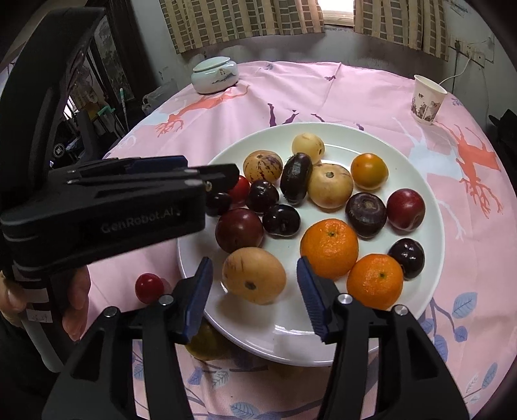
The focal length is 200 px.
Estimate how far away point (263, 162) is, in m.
0.192
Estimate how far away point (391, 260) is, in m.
0.114
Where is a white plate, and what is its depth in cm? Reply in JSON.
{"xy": [275, 331], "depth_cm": 13.0}
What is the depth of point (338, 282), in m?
0.147
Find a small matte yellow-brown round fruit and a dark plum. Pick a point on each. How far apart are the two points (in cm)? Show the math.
Small matte yellow-brown round fruit: pixel (254, 274), depth ≈ 12.1 cm
Dark plum: pixel (280, 220), depth ≈ 16.5 cm
Gap in the image plane ≈ 3.9 cm
Depth gap = 16.5 - 12.1 = 4.4 cm
Total distance = sqrt(gap in the image plane^2 + depth gap^2) = sqrt(3.9^2 + 4.4^2) = 5.9 cm
